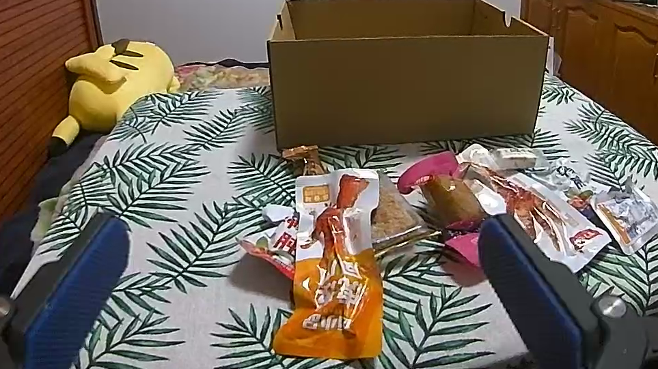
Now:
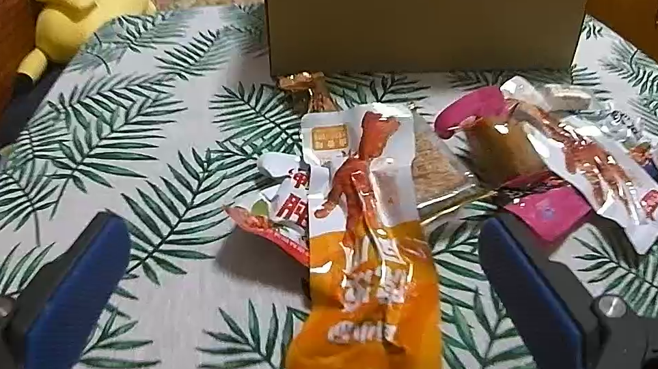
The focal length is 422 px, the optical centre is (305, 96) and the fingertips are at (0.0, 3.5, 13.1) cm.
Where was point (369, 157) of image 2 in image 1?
[343, 207]
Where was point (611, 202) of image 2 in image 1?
[542, 239]
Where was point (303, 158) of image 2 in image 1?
[295, 209]
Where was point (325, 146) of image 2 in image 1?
[312, 199]
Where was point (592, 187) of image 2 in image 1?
[526, 227]
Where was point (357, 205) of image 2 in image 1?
[330, 240]
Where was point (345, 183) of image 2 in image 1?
[323, 225]
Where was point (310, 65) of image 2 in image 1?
[307, 140]
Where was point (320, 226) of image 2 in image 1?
[303, 254]
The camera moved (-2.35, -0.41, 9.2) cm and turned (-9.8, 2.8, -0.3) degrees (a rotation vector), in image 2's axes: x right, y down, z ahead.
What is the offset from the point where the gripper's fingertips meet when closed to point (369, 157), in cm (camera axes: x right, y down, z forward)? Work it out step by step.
Match in image 1: (343, 207)
Lens distortion: small
With the camera's turn undone = (343, 207) rotated by (9.8, -2.8, 0.3) degrees = (321, 132)
Shift in x = 321 - 369 = -48 px
Pixels from centre = 321 - 305 = 16 px
Depth = (focal length * move right - pixels from centre * move ahead) / shift = (422 * (-2.35) - 16 * 9.2) / (-48) = (-991.7 - 147.2) / (-48) = -1138.9 / (-48) = 23.7 cm
Right of the camera = (x - centre x) * depth / focal length = (369 - 305) * 23.7 / 422 = 3.6 cm
Down from the camera = (y - centre y) * depth / focal length = (157 - 96) * 23.7 / 422 = 3.4 cm
Offset = (right, down, depth) - fingertips = (3.6, 3.4, 23.7) - (0.0, 3.5, 13.1) = (3.6, -0.1, 10.6) cm
Between the fingers? no
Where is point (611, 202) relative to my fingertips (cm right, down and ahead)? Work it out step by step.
Match in image 1: (542, 239)
Lens distortion: too large to triangulate
Depth by eye ~ 20.6 cm
Right of the camera ~ 19.2 cm
Down from the camera ~ 6.6 cm
Offset = (right, down, depth) - fingertips = (19.2, 6.6, 20.6) - (0.0, 3.5, 13.1) = (19.2, 3.1, 7.5) cm
Between the fingers? no
